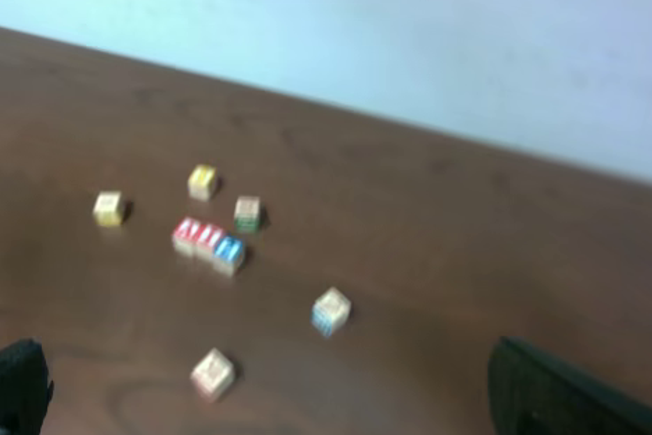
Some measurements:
The gripper must shift which way to line up with the block at (330, 310), left or right?
Answer:
right
From the fingertips, how far forward (along the gripper axis) is the block at (330, 310) (millimeters)? No need to be exact.
Answer:
337 millimeters
